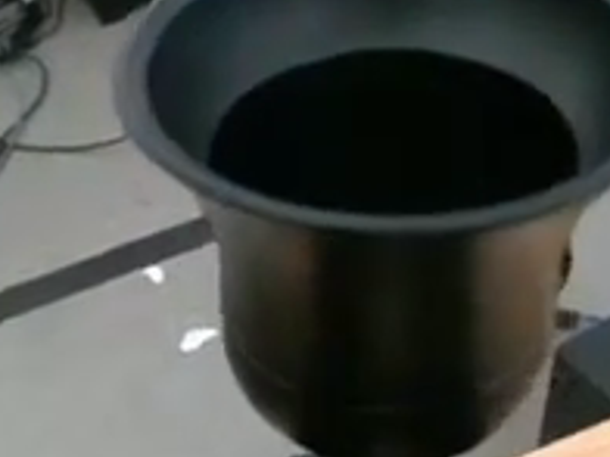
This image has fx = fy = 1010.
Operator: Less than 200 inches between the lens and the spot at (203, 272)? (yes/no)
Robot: yes
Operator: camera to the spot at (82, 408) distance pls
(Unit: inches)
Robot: 59.7 inches or so.
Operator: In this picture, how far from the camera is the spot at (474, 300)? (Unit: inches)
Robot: The spot at (474, 300) sits about 2.7 inches away.
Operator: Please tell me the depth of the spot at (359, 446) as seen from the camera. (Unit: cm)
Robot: Approximately 7.9 centimeters.
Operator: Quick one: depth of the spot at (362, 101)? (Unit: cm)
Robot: 8.9 centimeters, roughly.
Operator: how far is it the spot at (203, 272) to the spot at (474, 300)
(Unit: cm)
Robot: My estimate is 166.5 centimeters.
